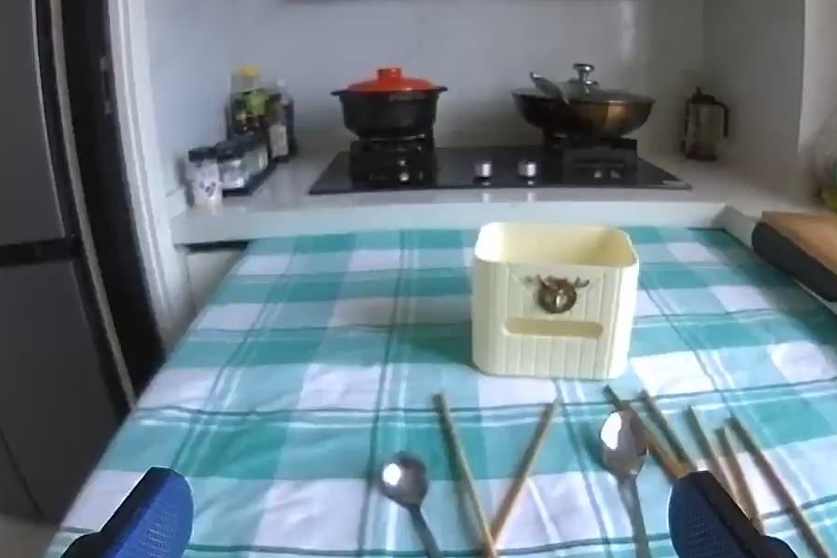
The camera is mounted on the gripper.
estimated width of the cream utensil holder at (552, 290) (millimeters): 159
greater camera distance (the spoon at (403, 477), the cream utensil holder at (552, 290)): cream utensil holder
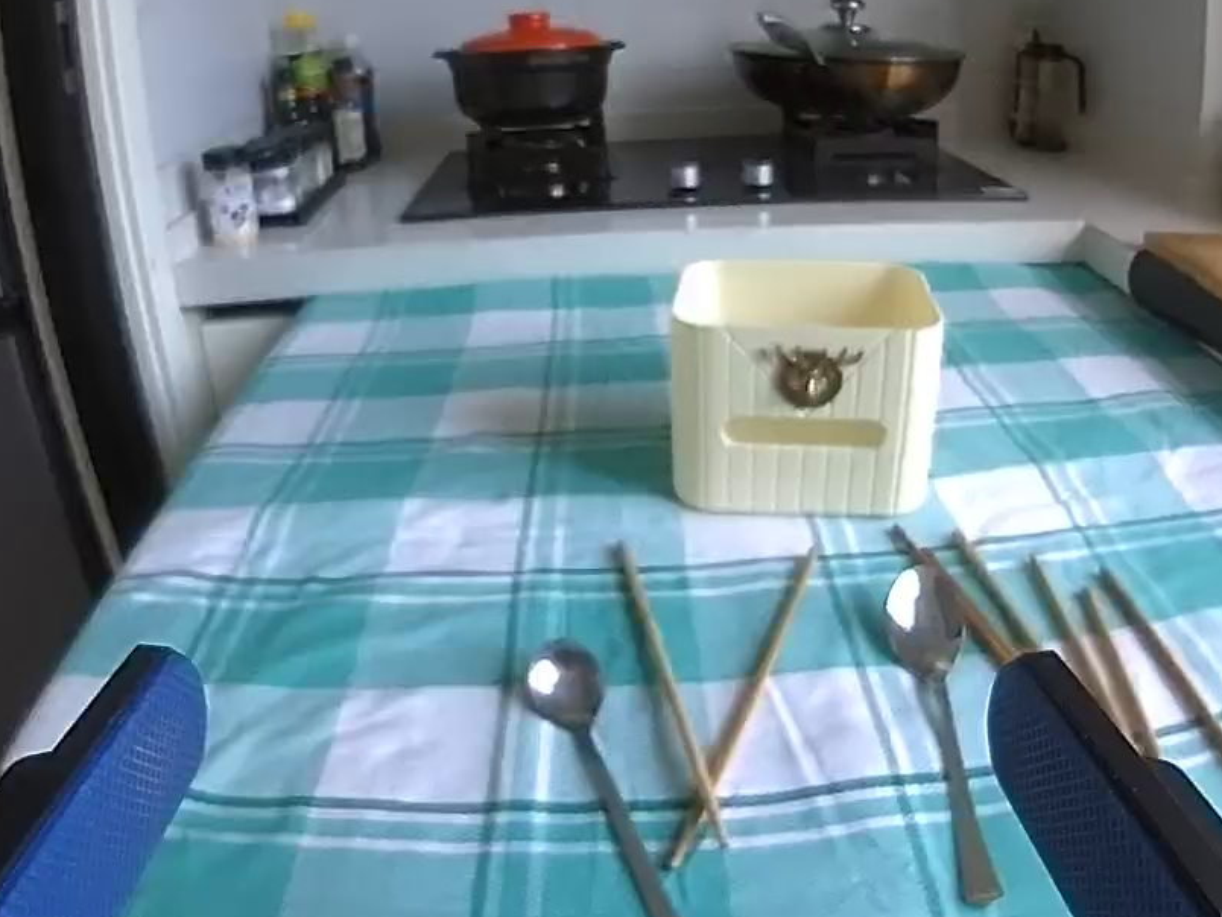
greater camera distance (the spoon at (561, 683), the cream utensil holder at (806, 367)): cream utensil holder
